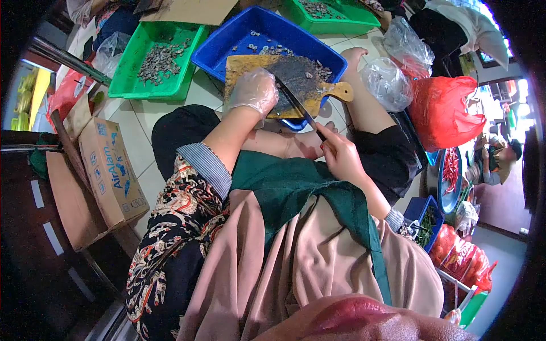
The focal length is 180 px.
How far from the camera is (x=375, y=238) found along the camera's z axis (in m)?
0.196

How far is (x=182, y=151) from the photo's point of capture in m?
0.303

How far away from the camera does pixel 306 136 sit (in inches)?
20.25

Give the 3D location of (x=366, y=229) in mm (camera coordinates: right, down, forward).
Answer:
(122, 76, 187)

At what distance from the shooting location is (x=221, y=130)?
31.0 centimetres

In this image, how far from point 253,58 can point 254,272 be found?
18.16 inches

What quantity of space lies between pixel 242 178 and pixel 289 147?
16.8 centimetres

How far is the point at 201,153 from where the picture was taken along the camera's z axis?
30.0 cm

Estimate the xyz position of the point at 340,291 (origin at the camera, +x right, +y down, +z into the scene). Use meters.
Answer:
(0.072, 0.125, 0.136)

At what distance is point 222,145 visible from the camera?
309 mm

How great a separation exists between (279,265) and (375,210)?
0.248 meters

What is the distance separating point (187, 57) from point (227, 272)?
52.5cm

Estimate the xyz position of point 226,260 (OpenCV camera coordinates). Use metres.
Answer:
(-0.038, 0.081, 0.138)

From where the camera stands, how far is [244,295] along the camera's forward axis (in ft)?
0.384

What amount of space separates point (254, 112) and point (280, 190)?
15.8 cm

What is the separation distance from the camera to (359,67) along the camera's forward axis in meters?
0.573

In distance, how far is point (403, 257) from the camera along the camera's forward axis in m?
0.152

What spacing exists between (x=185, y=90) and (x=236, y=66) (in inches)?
8.51
